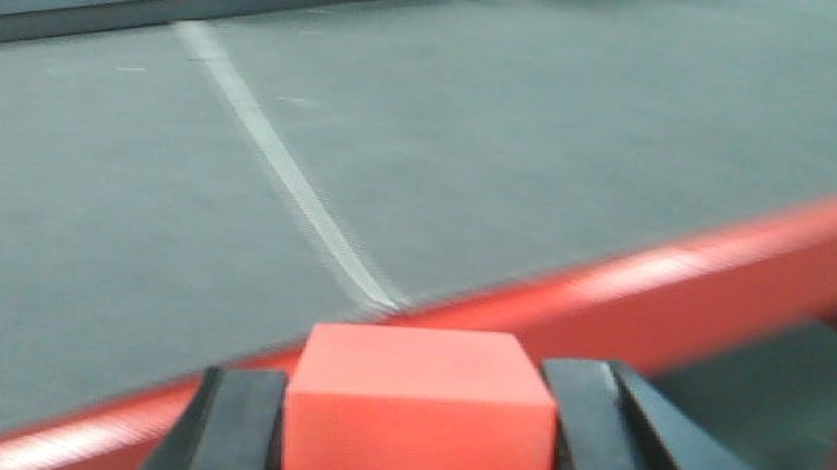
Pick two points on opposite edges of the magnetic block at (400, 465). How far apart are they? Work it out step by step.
True size ≈ 3.2 cm
Endpoints: (283, 465), (550, 465)
Apparent size = 550 - 283 = 267 px
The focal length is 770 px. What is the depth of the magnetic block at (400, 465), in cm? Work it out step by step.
Depth = focal length · true size / apparent size = 770 · 3.2 / 267 = 9.2 cm
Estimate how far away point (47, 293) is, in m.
0.593
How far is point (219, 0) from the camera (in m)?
1.253
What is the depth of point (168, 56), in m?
1.075
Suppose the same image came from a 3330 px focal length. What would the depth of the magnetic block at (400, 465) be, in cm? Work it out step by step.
Depth = focal length · true size / apparent size = 3330 · 3.2 / 267 = 39.9 cm
